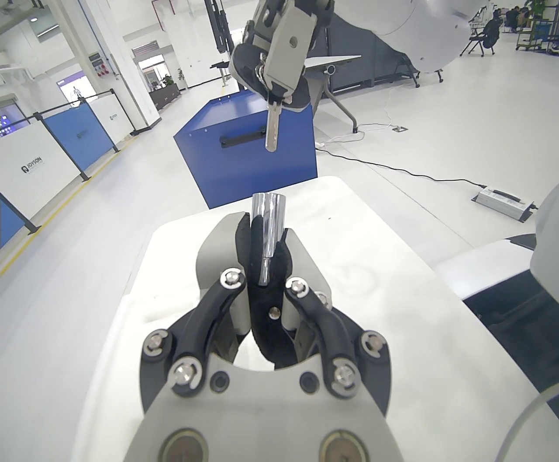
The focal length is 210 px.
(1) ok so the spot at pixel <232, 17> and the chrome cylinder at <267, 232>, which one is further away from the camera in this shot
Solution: I think the spot at pixel <232, 17>.
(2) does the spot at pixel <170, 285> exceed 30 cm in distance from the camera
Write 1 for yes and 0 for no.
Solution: 1
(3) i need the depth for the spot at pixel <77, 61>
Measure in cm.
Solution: The depth is 391.4 cm.
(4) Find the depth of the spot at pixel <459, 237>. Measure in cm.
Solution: 108.4 cm.
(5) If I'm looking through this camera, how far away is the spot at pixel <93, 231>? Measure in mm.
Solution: 2064 mm or so.
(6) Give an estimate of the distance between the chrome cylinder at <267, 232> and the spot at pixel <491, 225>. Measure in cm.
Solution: Best guess: 158.1 cm.
